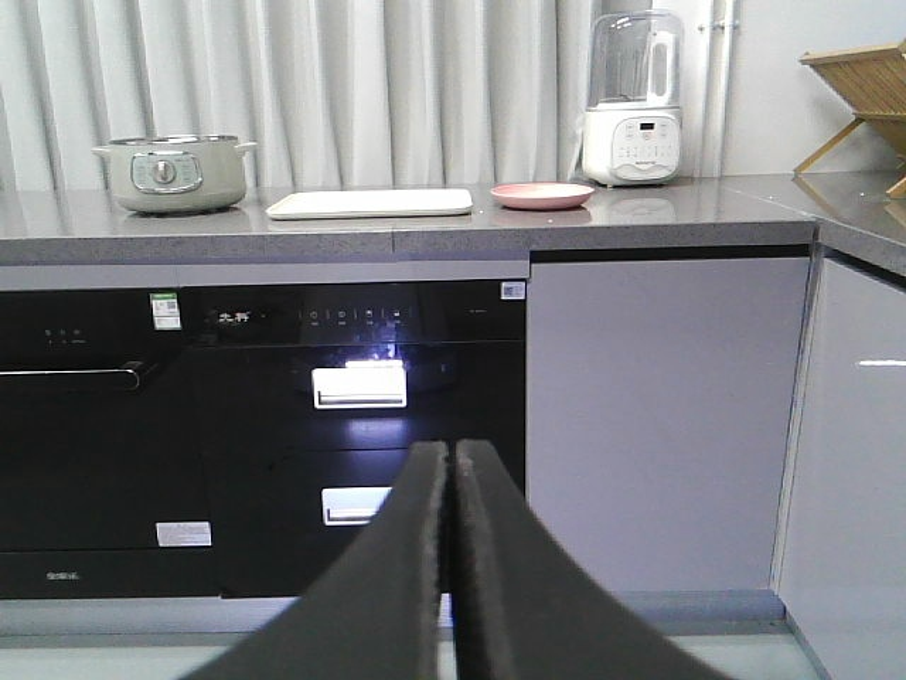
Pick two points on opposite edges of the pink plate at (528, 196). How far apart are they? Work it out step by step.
Physical size ~ 17.3 cm
Endpoints: (494, 196), (589, 196)
Size in pixels = 589 - 494 = 95 px
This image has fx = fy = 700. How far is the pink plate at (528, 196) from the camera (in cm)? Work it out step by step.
Depth = focal length * physical size / size in pixels = 700 * 17.3 / 95 = 127.5 cm
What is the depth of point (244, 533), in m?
1.324
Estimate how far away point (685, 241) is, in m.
1.135
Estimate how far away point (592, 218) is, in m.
1.192
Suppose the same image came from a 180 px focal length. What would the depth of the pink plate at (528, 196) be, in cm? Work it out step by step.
Depth = focal length * physical size / size in pixels = 180 * 17.3 / 95 = 32.8 cm
